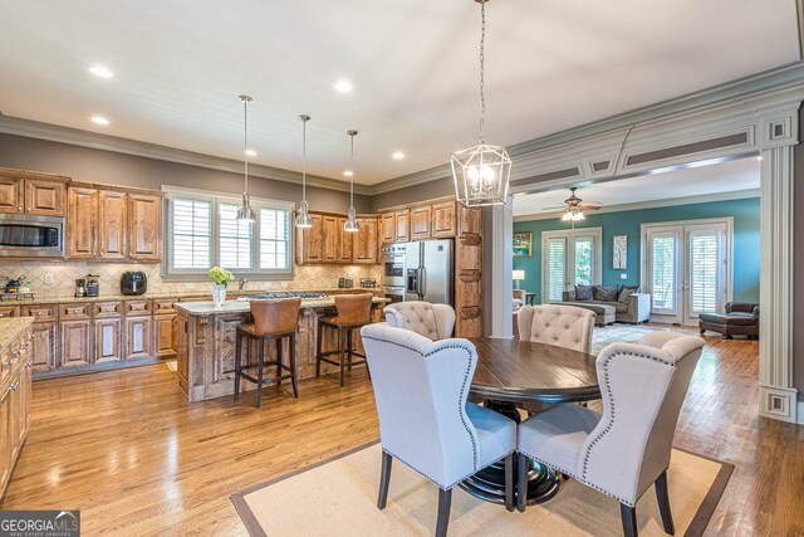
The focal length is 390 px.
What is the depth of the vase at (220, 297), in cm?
387.7
